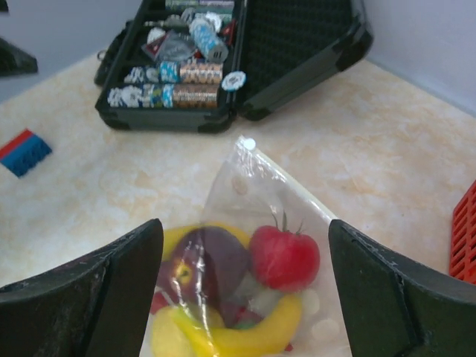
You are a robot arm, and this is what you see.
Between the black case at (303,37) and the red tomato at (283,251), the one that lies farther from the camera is the black case.
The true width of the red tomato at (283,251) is 0.08 meters.
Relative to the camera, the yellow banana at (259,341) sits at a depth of 0.29 meters.
